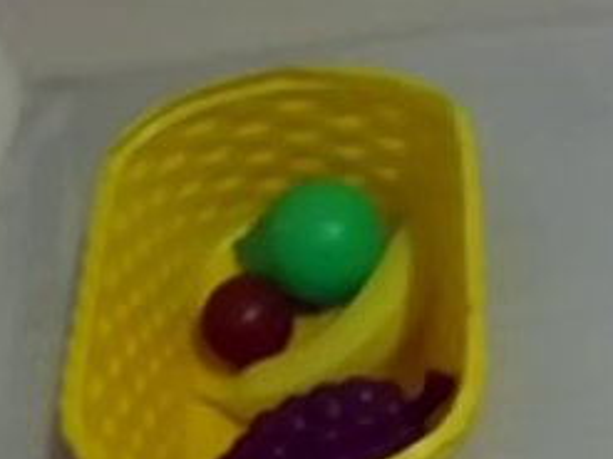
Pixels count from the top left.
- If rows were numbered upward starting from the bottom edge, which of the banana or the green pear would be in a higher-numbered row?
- the green pear
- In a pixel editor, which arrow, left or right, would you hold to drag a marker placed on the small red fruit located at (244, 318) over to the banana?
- right
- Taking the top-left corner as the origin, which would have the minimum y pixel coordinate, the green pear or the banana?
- the green pear
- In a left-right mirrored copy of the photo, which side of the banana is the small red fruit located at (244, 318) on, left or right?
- right
